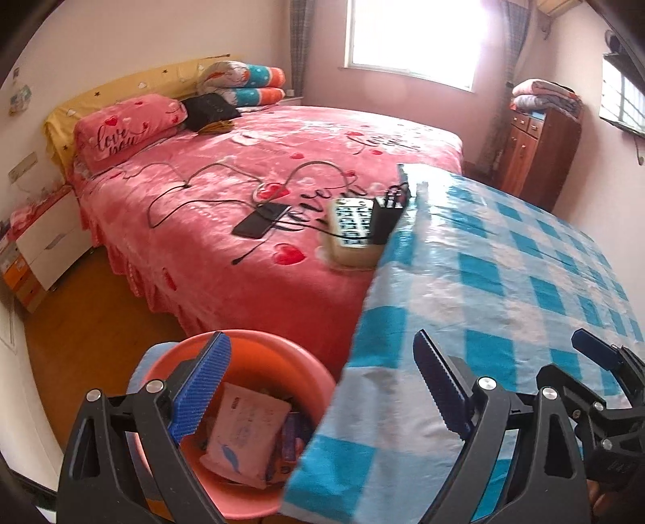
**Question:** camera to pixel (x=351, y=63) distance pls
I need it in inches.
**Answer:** 80.8 inches

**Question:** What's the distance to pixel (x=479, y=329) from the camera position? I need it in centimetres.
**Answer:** 18.1 centimetres

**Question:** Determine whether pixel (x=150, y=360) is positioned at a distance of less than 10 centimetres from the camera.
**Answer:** no

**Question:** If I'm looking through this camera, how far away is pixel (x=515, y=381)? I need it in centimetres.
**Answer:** 14.2 centimetres

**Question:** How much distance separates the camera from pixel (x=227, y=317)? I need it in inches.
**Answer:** 15.5 inches

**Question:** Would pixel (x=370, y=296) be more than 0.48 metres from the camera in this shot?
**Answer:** no

